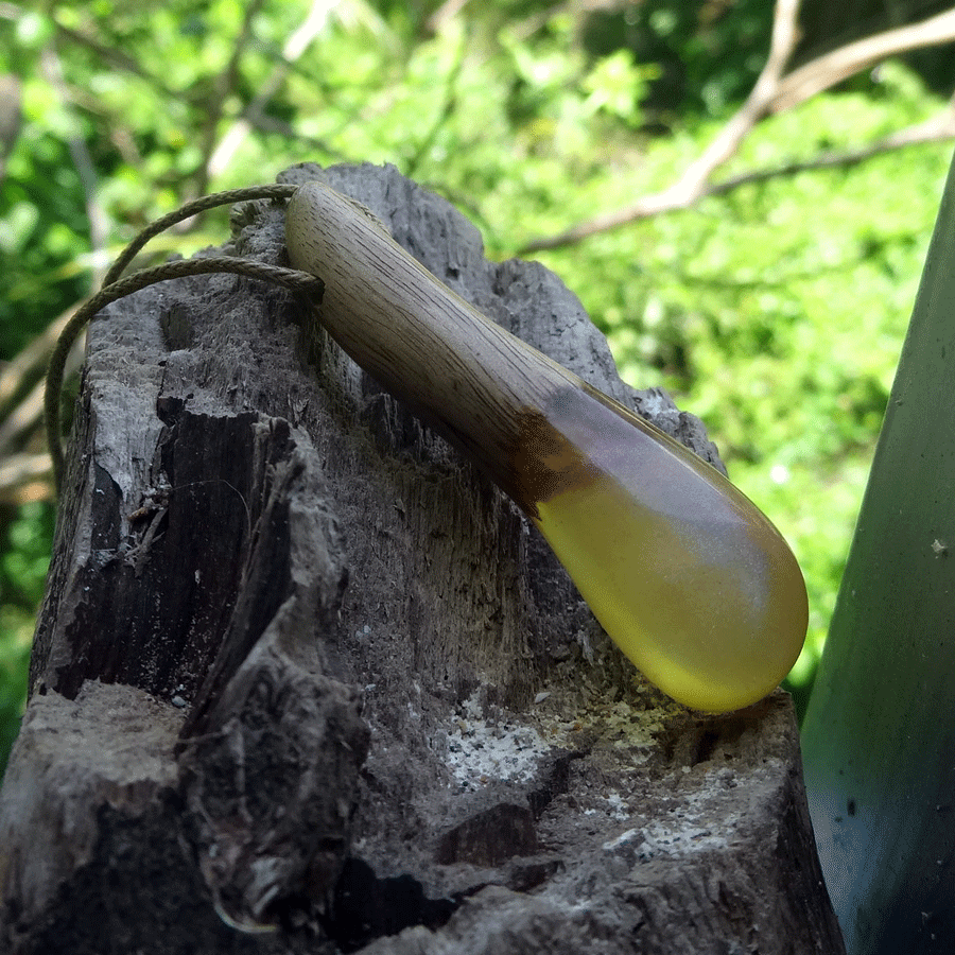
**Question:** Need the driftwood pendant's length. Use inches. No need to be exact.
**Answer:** 2

